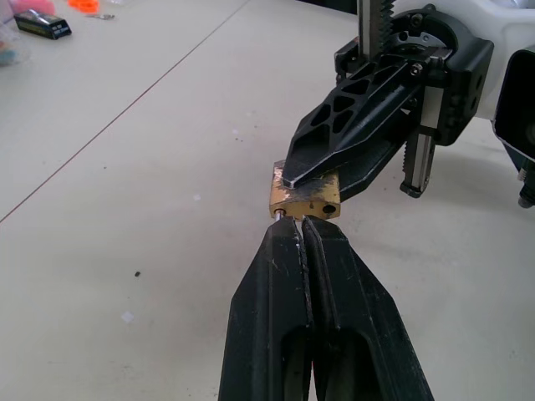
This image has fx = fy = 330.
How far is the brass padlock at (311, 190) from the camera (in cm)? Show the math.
Actual size ≈ 2.4 cm
Edges: (271, 189), (339, 191)
Size in pixels = sqrt((339 - 271)^2 + (191 - 189)^2) = 68 px
Distance = focal length * actual size / size in pixels = 330 * 2.4 / 68 = 11.6 cm
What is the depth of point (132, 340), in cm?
15.5
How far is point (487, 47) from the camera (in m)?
0.126
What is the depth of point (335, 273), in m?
0.066
